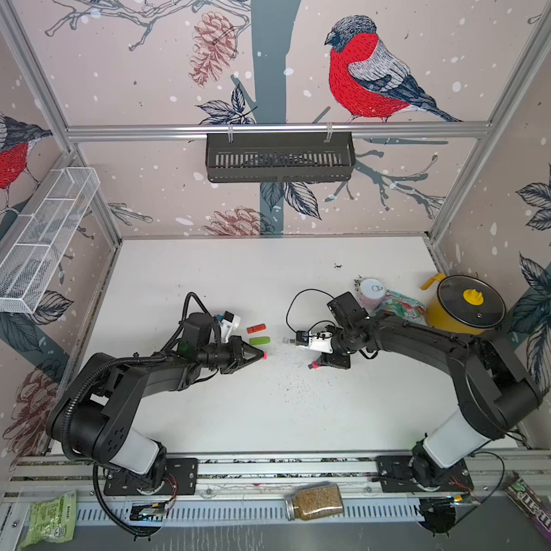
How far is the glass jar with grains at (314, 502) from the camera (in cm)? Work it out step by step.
Edge pixels: (285, 502), (343, 502)
Actual size: about 11.7 cm
Size in the image = 343 - 285 = 58 px
Focal length: about 330 px
Distance from the camera = focal length * actual size / size in the image = 330 * 11.7 / 58 = 66.6 cm
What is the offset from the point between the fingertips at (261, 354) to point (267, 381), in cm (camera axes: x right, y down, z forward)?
1.4, 8.0, 3.3
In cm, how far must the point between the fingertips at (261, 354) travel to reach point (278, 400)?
12.7
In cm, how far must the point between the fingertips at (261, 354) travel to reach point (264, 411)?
14.2
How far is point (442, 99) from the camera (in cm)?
90.6
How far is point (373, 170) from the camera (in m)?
1.080
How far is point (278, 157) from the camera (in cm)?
106.0
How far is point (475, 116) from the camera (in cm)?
93.5
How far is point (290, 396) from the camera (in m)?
0.865
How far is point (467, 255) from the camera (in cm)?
109.2
